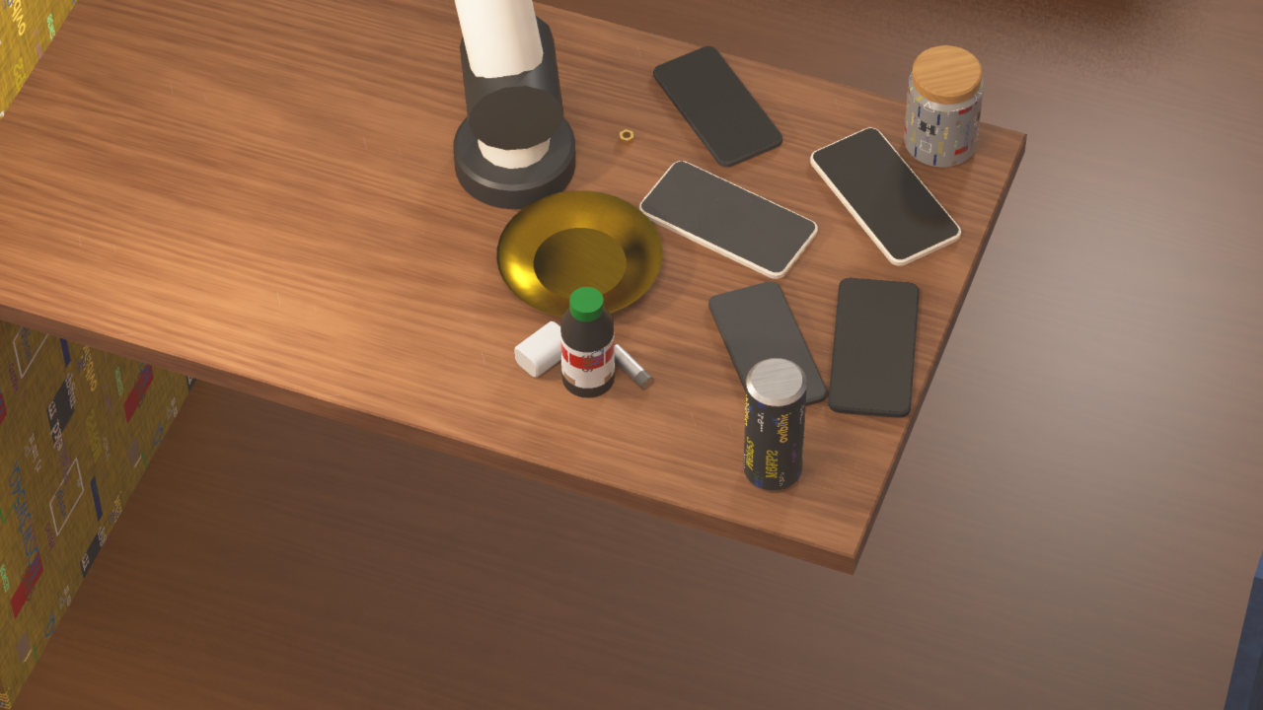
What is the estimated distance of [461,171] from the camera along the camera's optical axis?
343.8 centimetres

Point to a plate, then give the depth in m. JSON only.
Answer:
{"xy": [578, 250], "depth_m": 3.405}

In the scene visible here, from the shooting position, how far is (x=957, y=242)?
134.43 inches

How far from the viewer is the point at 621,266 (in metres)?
3.393

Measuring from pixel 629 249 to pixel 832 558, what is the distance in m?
0.388

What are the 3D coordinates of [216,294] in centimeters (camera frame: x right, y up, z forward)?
(-38.9, 5.7, 338.0)

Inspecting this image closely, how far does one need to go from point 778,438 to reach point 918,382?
0.663 ft

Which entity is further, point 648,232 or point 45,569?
point 45,569

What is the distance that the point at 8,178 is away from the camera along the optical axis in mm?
3470

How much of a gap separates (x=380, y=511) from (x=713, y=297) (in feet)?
2.935

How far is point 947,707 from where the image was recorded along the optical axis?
3.978 metres

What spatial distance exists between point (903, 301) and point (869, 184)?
14.6 centimetres

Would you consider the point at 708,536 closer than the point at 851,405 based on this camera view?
No

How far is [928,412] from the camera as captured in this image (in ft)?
13.878

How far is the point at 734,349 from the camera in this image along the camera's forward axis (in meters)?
3.326

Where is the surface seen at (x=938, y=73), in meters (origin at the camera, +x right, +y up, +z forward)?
(0.290, 0.266, 3.406)

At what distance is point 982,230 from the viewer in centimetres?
342.4

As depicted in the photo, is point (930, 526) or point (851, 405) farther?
point (930, 526)
